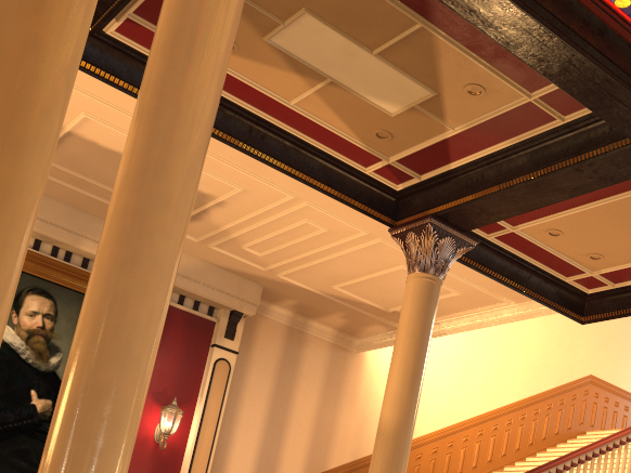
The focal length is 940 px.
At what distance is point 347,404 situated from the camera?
14.7m

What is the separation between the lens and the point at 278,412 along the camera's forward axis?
14.0 meters

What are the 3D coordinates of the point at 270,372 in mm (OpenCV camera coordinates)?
(-669, 2007, 14053)

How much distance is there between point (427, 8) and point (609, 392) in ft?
43.1

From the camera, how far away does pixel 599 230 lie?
948 centimetres

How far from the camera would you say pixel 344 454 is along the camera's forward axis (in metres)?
14.5

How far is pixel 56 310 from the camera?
12272 millimetres

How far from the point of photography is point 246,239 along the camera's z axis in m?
12.1

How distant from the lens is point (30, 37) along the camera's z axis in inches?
127

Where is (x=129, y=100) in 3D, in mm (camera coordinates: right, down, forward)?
(-1736, -1214, 9485)

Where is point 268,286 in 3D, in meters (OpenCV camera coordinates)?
(-0.67, 0.71, 13.55)

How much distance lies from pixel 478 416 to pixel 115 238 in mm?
12879

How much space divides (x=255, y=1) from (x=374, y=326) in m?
7.53

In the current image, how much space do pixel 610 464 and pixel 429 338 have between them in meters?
4.76

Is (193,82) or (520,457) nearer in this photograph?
(193,82)

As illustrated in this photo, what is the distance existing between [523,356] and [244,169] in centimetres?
863

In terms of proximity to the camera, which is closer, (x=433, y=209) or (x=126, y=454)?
(x=126, y=454)

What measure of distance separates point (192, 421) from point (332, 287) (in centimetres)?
264

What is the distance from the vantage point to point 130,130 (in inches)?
176

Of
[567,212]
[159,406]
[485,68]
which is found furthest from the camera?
[159,406]

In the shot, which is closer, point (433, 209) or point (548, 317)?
point (433, 209)

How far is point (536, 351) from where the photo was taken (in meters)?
17.3

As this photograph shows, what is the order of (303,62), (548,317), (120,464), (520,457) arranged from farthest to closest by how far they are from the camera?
1. (548,317)
2. (520,457)
3. (303,62)
4. (120,464)
